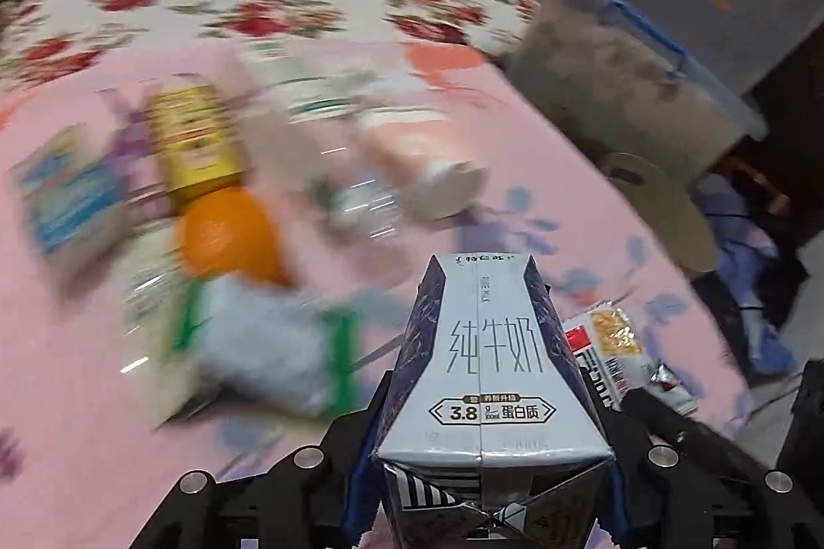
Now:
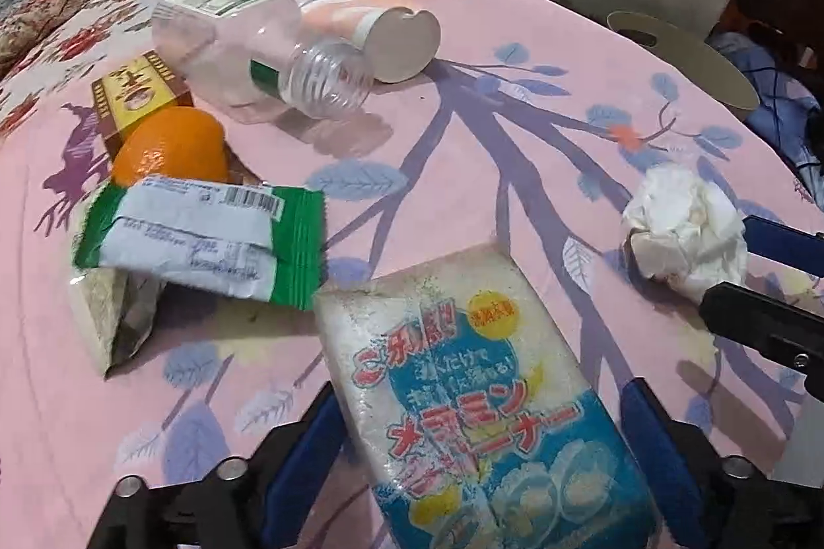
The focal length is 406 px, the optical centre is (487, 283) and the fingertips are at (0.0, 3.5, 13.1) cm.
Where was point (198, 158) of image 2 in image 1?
[257, 254]
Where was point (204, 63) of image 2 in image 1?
[269, 145]
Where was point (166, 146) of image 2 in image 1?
[230, 233]
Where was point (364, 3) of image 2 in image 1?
[423, 133]
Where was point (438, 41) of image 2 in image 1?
[475, 192]
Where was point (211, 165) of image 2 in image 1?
[268, 264]
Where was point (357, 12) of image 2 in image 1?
[422, 155]
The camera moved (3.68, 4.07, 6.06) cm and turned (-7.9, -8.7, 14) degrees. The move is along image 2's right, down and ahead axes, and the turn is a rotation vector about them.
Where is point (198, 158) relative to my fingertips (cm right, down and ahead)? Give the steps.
Same point in image 1: (257, 254)
Lens distortion: too large to triangulate
Estimated depth ≈ 13.6 cm
Right of the camera ≈ -12.4 cm
Down from the camera ≈ -5.4 cm
From the fingertips = (right, down, depth) - fingertips = (-12.4, -5.4, 13.6) - (0.0, 3.5, 13.1) = (-12.4, -8.9, 0.5) cm
Is that point where the fingertips would close? no
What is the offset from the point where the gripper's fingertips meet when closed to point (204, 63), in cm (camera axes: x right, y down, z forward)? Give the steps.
Same point in image 1: (269, 145)
Lens distortion: too large to triangulate
Estimated depth ≈ 16.4 cm
Right of the camera ≈ -16.2 cm
Down from the camera ≈ -12.6 cm
From the fingertips = (right, down, depth) - fingertips = (-16.2, -12.6, 16.4) - (0.0, 3.5, 13.1) = (-16.2, -16.1, 3.3) cm
Is that point where the fingertips would close? no
